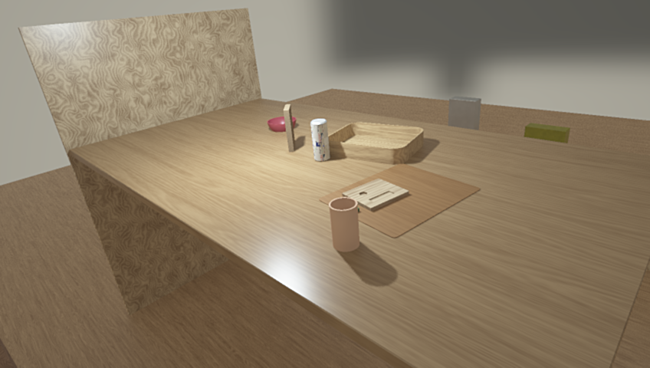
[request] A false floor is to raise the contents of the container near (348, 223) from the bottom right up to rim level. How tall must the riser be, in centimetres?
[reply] 9.1
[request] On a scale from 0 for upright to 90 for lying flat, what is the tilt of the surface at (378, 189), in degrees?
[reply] 89
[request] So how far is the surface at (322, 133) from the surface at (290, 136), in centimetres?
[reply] 17.2
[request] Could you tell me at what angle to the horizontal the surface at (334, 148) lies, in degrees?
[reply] 90
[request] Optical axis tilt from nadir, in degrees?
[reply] 65
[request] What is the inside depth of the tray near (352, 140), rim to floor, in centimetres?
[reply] 5.1
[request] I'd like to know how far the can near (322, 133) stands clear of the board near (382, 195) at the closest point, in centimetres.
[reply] 24.8
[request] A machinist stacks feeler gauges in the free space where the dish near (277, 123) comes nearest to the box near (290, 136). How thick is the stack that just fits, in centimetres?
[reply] 16.7
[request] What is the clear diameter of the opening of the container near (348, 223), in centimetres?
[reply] 5.3
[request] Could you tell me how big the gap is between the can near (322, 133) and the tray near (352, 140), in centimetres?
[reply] 1.0
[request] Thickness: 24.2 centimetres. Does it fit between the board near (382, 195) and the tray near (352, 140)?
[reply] No.
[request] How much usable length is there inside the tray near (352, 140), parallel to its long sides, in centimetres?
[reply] 28.8
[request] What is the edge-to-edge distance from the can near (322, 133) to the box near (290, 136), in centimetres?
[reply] 11.4
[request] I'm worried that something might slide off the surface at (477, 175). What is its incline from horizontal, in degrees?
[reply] 0
